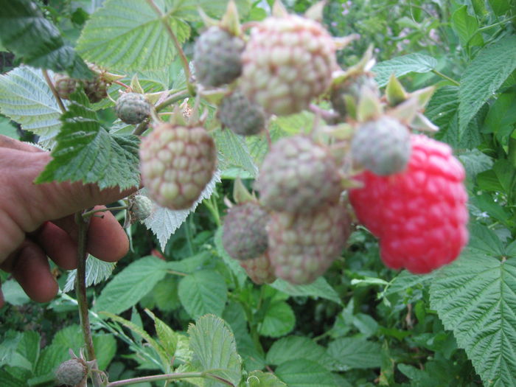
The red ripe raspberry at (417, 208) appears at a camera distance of 13.9 centimetres.
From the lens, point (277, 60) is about 12.9 centimetres away.
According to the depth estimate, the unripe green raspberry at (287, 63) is 12.9 centimetres from the camera.
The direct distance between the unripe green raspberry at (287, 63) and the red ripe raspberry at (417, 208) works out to 3.8 centimetres.
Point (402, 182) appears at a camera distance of 14.0 centimetres.
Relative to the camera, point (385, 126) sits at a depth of 13.1 centimetres.
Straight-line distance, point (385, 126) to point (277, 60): 2.3 centimetres.
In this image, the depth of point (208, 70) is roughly 14.3 centimetres.
